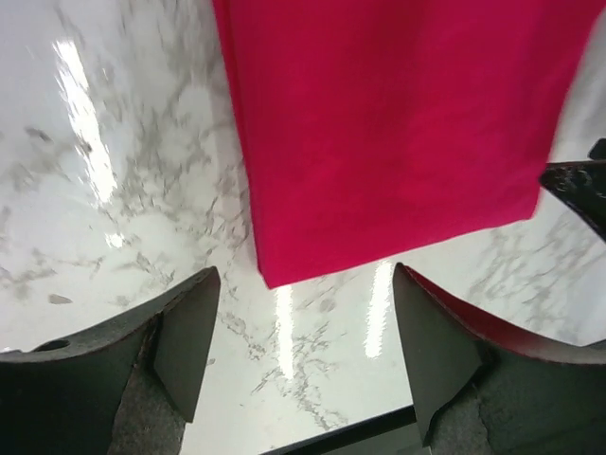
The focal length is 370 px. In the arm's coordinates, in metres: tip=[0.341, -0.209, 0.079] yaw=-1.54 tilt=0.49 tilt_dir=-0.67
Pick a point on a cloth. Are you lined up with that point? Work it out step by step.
Cloth: pixel (396, 120)
Going straight down, the gripper lands at: (266, 209)
Gap right in the image ≈ 0.074 m
Gap up in the image ≈ 0.042 m
Image right, in the arm's axes = (cos(yaw), sin(yaw)) = (cos(-1.54), sin(-1.54)) = (0.031, -1.000)
Image up, in the arm's axes = (-sin(yaw), cos(yaw)) = (1.000, 0.031)
Move = gap right × image right + gap up × image up = 0.074 × (0.031, -1.000) + 0.042 × (1.000, 0.031) = (0.044, -0.073) m
Target = tip + move = (0.341, -0.209) + (0.044, -0.073) = (0.385, -0.282) m
Length of the move = √(0.044² + (-0.073)²) = 0.085 m
Lined up (within 0.02 m)? 0.085 ≥ 0.02, so no
